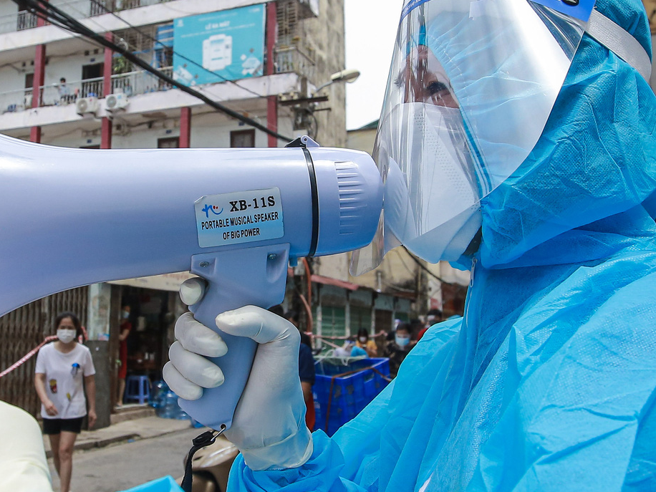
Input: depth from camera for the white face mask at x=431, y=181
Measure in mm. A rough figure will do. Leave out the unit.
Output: 718
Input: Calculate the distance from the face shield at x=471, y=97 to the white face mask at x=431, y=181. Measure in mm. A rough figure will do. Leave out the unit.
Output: 77
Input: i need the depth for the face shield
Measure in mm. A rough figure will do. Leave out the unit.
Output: 680
